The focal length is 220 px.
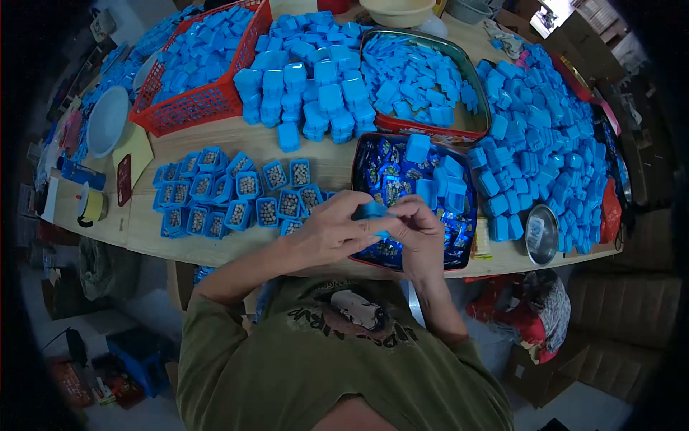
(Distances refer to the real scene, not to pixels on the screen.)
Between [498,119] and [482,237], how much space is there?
0.29m

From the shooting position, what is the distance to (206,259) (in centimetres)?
40.4

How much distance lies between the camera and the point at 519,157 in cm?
45.9

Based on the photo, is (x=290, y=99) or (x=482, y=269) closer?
(x=290, y=99)

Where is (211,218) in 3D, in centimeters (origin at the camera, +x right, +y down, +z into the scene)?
(-30.1, -0.7, 40.0)

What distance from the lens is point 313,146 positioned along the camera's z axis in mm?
458

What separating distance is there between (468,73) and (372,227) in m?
0.61

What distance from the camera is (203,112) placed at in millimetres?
418

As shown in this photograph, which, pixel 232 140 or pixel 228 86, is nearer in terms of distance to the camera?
pixel 228 86

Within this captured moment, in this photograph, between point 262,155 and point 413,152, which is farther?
point 262,155

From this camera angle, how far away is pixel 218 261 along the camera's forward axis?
403 millimetres

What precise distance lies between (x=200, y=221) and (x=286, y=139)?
0.826 ft

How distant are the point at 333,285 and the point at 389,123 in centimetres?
34.3

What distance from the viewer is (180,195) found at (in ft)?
1.19

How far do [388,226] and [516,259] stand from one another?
1.502ft

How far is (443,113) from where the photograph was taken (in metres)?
0.47

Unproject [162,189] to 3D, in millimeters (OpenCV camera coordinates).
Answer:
(-428, -72, 353)

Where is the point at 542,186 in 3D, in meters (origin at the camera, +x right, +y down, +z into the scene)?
(0.534, -0.097, 0.439)

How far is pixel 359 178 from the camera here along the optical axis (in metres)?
0.42

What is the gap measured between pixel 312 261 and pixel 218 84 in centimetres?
41.6

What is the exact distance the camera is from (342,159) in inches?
18.04
